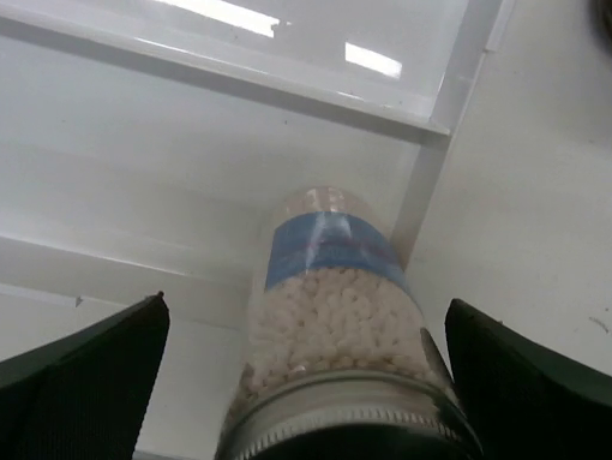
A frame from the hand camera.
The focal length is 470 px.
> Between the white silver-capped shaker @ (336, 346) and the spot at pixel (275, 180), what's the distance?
5.2 inches
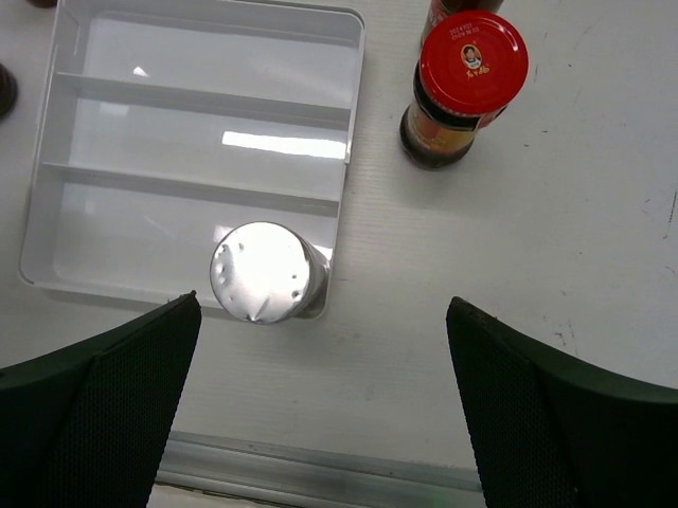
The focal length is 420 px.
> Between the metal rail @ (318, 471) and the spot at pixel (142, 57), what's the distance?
16.5 inches
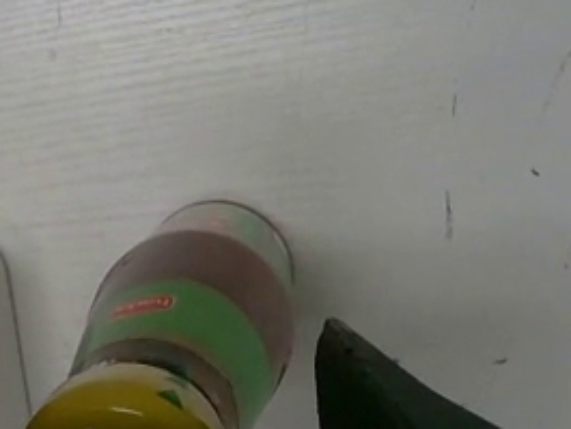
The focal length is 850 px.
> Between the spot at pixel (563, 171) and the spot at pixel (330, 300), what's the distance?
3.6 inches
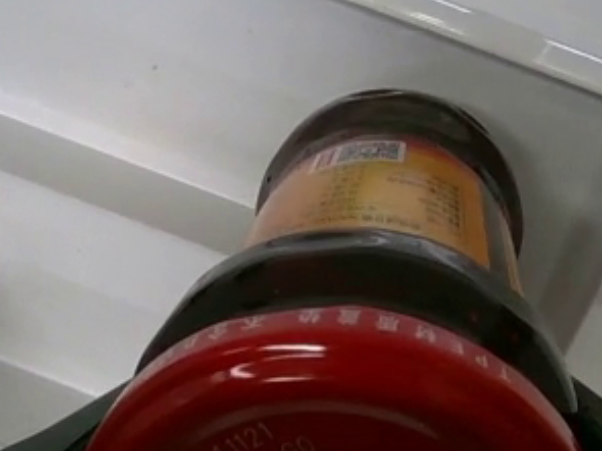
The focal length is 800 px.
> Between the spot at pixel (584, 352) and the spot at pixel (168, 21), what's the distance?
6.4 inches
